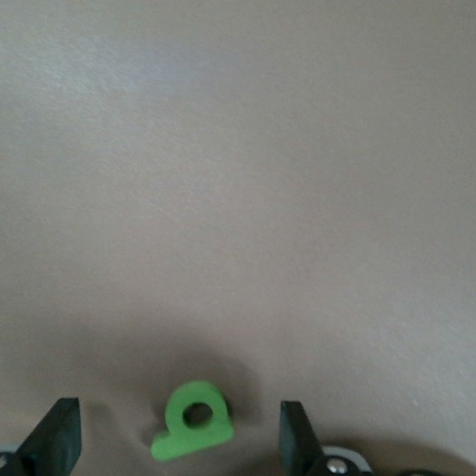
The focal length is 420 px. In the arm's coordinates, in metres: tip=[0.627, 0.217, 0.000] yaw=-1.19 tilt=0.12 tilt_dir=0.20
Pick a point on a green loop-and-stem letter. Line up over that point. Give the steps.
Green loop-and-stem letter: pixel (195, 420)
Going straight down, the gripper lands at: (183, 417)
Error right in the image ~ 0.005 m
Error up in the image ~ -0.003 m
Image right, in the arm's axes = (cos(yaw), sin(yaw)) = (cos(-1.19), sin(-1.19)) = (0.372, -0.928)
Image up, in the arm's axes = (-sin(yaw), cos(yaw)) = (0.928, 0.372)
Move = error right * image right + error up * image up = 0.005 * (0.372, -0.928) + (-0.003) * (0.928, 0.372) = (-0.001, -0.006) m
Target = tip + move = (0.627, 0.217) + (-0.001, -0.006) = (0.626, 0.211) m
Distance to move = sqrt((-0.001)**2 + (-0.006)**2) = 0.006 m
Lined up before the move (within 0.02 m)? 0.006 < 0.02, so yes
